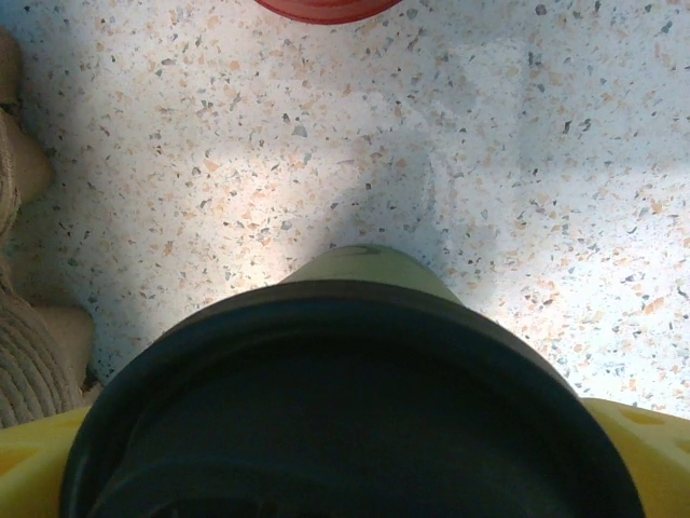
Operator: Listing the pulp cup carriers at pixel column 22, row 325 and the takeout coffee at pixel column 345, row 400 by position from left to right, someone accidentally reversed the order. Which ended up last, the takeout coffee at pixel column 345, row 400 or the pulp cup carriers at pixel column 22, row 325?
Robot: The pulp cup carriers
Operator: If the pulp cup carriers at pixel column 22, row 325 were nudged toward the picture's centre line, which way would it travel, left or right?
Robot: Right
